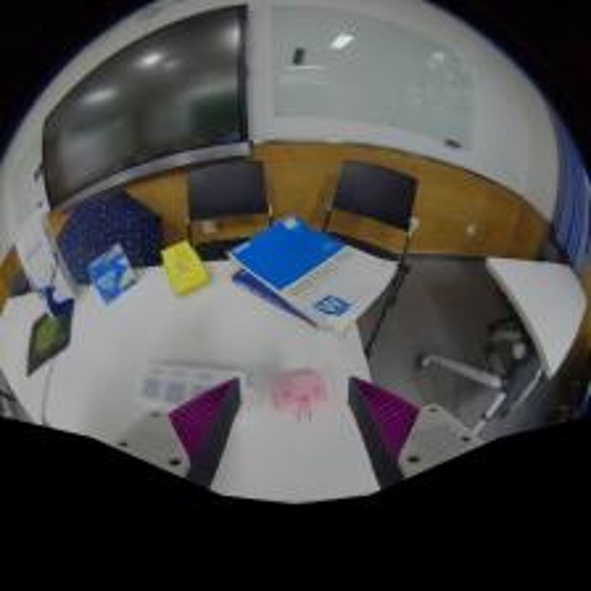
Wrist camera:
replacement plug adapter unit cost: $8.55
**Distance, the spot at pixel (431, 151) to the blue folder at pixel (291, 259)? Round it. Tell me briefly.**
~1.52 m

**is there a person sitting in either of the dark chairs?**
No, both chairs are empty.

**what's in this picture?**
A fisheye view of a white table with books, a yellow item, a pink plug adapter and a white power strip, with two gripper fingers in the foreground.

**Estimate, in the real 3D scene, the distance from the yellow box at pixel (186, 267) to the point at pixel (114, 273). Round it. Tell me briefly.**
Estimated: 0.19 m.

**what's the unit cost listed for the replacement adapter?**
$8.55

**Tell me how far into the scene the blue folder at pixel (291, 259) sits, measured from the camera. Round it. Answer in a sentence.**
It's roughly 0.49 m from the lens.

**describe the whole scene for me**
It looks like a meeting room or classroom, with a large dark screen and a whiteboard on the wall above a wood-coloured panel. Two dark chairs stand behind a white table holding books, a yellow item and a pink plug adapter. Purple-padded gripper fingers reach in from the bottom of the view.

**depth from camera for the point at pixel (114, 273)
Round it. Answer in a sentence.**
It's 0.41 m away.

